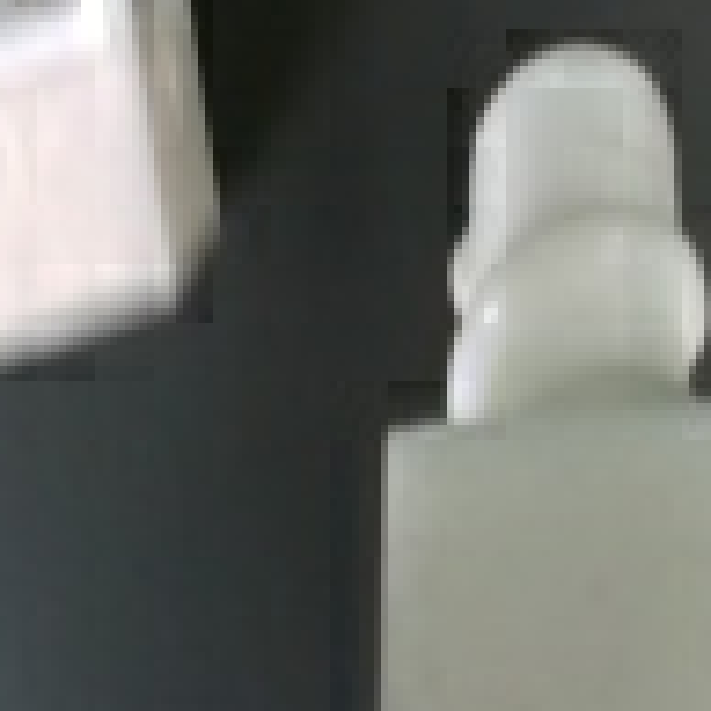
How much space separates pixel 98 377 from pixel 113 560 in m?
0.01

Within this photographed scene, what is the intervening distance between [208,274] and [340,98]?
24 mm

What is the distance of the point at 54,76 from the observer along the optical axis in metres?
0.14

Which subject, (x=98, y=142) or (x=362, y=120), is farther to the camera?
(x=362, y=120)

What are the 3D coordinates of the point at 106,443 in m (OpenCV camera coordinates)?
(-0.036, 0.007, 0.176)

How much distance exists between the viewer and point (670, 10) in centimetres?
16.3

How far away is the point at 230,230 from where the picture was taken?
17.2 cm

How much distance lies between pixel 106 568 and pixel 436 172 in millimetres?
59

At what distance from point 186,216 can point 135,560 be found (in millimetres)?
39

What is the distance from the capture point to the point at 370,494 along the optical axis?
17.5cm

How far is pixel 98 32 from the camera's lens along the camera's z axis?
139 mm

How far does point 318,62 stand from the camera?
16.9 centimetres

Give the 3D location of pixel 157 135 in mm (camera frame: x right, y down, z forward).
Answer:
(-23, -15, 143)

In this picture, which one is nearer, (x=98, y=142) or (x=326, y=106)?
(x=98, y=142)

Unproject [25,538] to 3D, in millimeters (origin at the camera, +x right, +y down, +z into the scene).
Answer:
(-48, 15, 179)

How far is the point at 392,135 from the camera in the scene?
170 mm

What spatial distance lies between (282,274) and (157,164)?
0.03 m

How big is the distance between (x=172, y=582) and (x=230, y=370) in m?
0.02

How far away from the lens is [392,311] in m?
0.17

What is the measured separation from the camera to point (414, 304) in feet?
0.56
